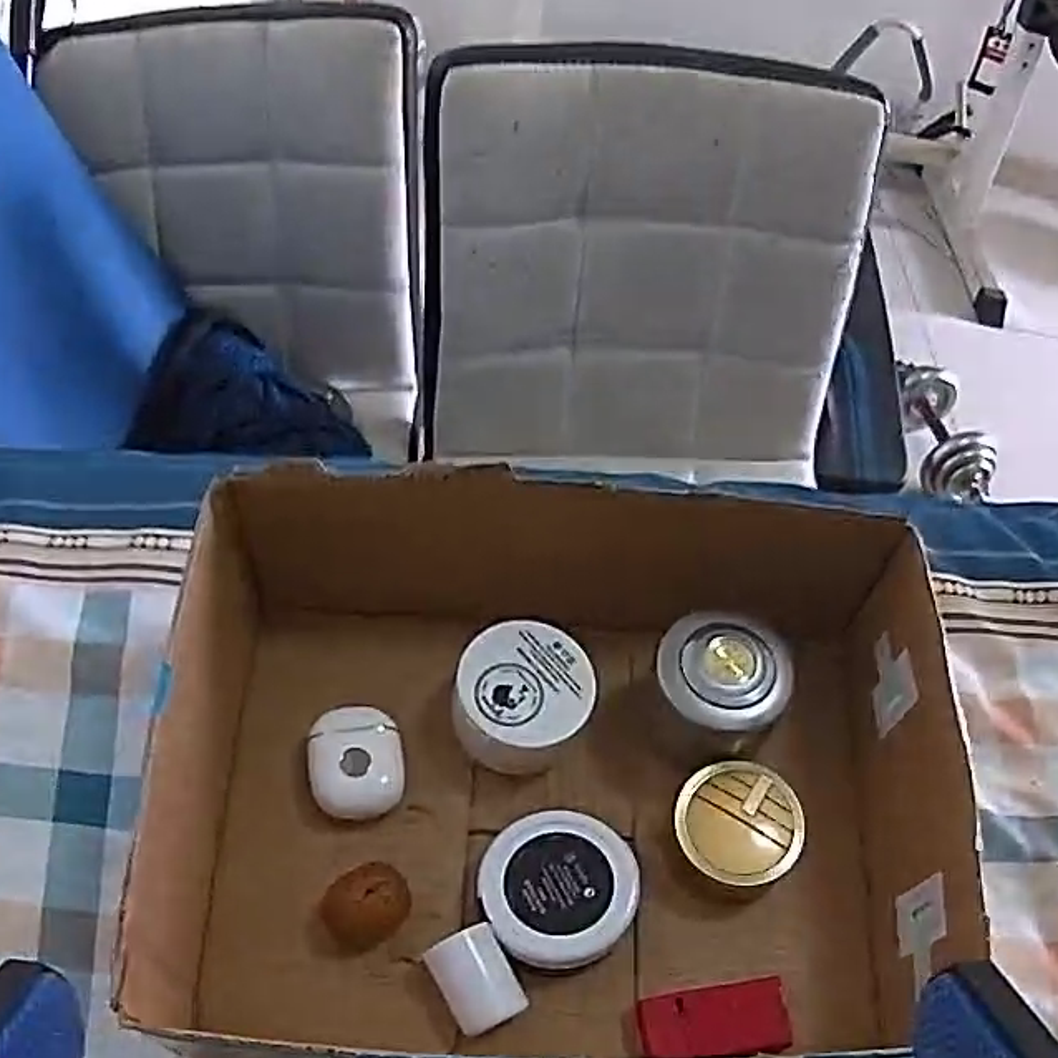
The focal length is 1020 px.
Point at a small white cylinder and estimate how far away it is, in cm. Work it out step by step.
Pixel: (475, 982)
Edges: (450, 936), (500, 1024)
Size in the image = sqrt((500 - 450)^2 + (1024 - 936)^2) = 101 px
Actual size ≈ 4.4 cm
Depth = focal length * actual size / size in the image = 1020 * 4.4 / 101 = 44.4 cm
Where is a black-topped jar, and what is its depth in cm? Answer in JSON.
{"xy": [558, 891], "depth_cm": 44.9}
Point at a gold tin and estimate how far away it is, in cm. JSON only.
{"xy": [740, 825], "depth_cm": 46.1}
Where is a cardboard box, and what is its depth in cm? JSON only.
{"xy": [936, 771], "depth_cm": 42.3}
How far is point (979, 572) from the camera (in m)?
0.57
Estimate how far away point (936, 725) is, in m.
0.43
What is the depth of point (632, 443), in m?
1.01
